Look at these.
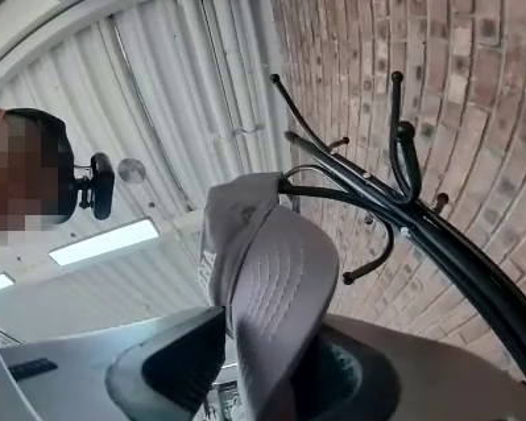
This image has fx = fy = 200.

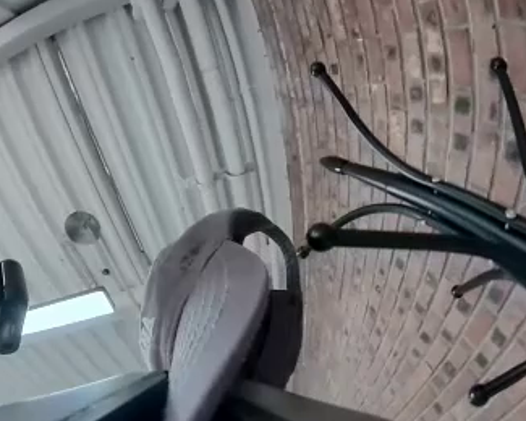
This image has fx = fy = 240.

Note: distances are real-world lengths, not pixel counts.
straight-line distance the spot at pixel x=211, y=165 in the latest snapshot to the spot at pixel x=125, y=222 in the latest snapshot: 0.77 m.
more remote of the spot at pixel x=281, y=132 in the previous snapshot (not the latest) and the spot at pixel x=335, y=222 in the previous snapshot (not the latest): The spot at pixel x=281, y=132 in the previous snapshot (not the latest).
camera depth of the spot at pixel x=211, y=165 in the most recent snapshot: 1.20 m.
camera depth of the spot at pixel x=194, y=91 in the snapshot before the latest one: 1.33 m.
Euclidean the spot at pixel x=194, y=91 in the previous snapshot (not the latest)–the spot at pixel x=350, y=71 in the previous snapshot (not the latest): 1.17 m.
